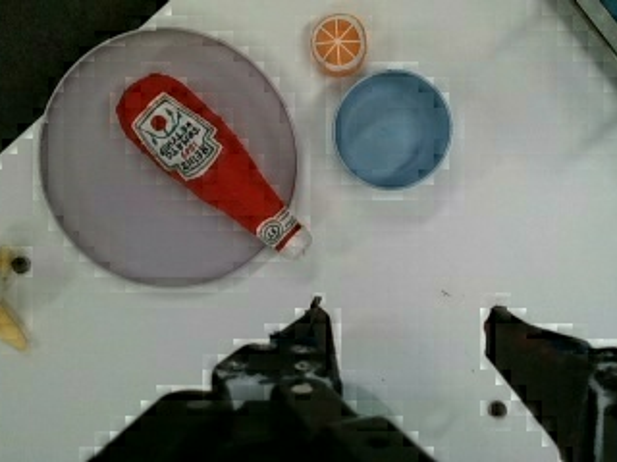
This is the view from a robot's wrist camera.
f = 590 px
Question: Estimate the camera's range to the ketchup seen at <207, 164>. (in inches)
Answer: Around 21 inches

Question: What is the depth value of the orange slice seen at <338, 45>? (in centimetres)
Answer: Around 57 centimetres

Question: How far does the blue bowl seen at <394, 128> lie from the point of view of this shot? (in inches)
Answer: Around 23 inches

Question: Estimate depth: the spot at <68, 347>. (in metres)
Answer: Around 0.58 metres

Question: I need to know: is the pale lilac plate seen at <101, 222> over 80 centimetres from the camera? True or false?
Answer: False

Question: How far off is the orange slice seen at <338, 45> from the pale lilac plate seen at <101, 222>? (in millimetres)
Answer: Around 287 millimetres

